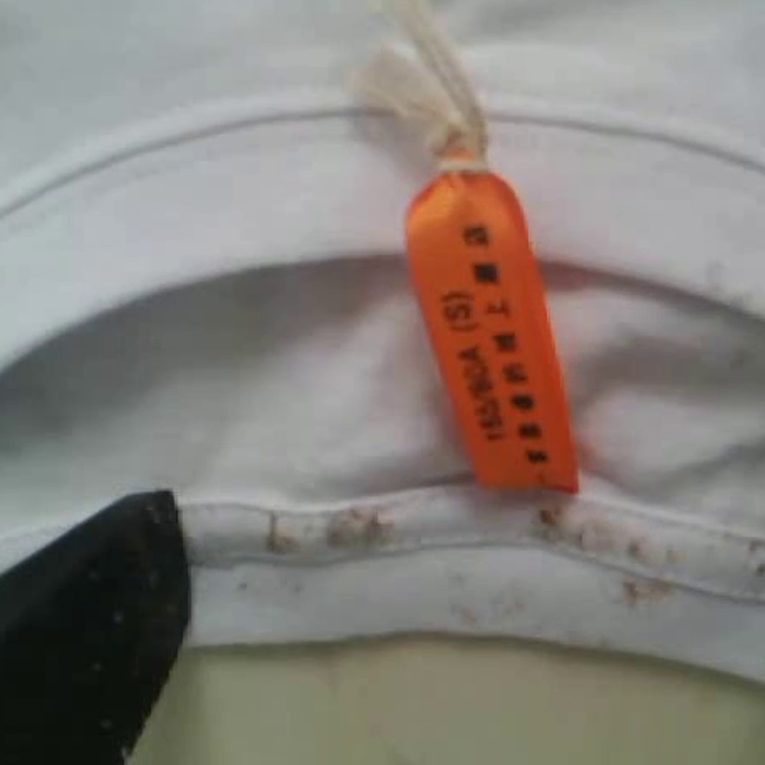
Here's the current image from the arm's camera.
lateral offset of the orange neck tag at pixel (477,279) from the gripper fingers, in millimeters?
Left 4 millimetres.
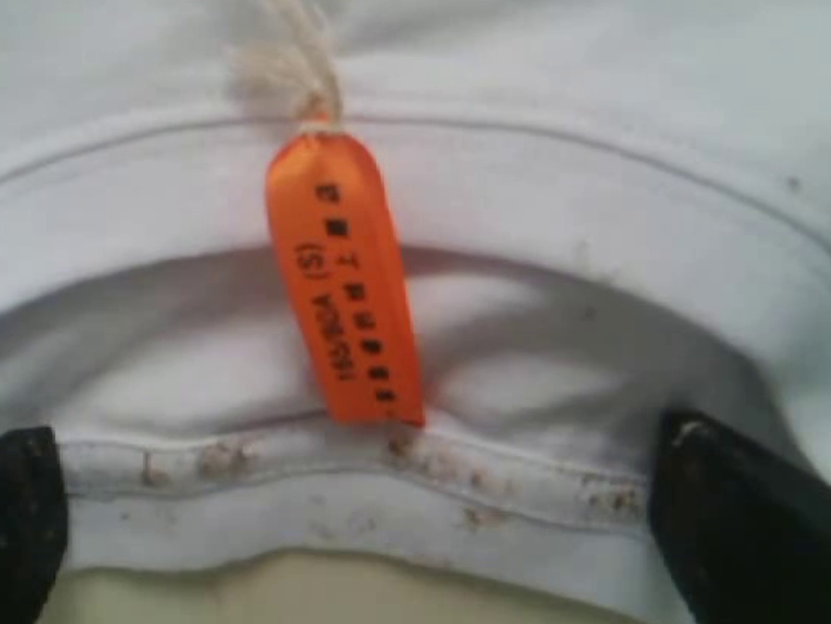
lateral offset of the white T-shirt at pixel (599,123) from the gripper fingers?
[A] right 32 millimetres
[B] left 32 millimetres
A
